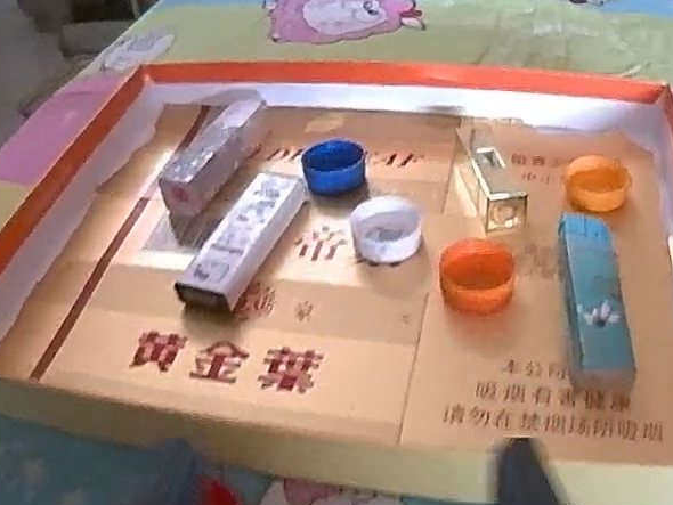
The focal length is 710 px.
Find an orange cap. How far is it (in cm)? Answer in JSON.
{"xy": [478, 277], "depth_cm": 27.7}
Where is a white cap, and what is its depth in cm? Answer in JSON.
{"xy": [387, 229], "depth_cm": 30.1}
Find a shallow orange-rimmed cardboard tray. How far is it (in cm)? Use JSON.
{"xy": [48, 220], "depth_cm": 31.9}
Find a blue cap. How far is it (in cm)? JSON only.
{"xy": [335, 167], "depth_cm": 34.1}
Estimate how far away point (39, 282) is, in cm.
30.7
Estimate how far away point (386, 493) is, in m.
0.220
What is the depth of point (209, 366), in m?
0.264
